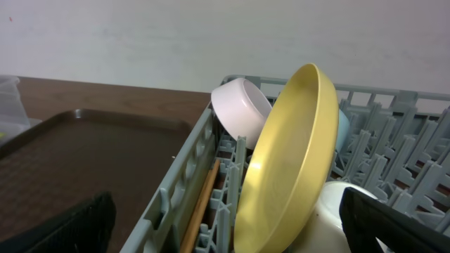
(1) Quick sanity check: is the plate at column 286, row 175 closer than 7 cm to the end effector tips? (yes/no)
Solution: No.
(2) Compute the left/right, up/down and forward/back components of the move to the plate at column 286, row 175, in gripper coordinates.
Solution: 6.5 cm right / 7.4 cm down / 12.2 cm forward.
